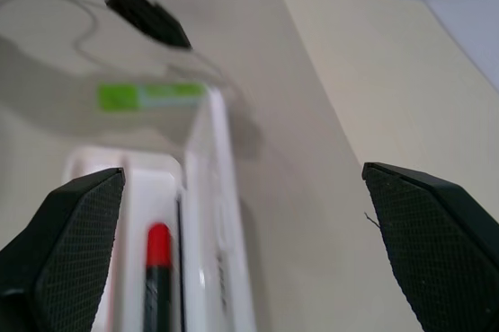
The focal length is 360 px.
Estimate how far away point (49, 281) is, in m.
0.059
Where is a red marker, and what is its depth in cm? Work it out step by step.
Position in the image: (158, 262)
Edges: (145, 293), (170, 293)
Apparent size = 170 - 145 = 25 px
True size ≈ 1.6 cm
Distance = focal length · true size / apparent size = 360 · 1.6 / 25 = 23.0 cm
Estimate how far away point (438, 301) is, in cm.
7.0
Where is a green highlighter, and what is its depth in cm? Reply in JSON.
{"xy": [114, 96], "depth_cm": 33.5}
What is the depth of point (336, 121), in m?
0.428
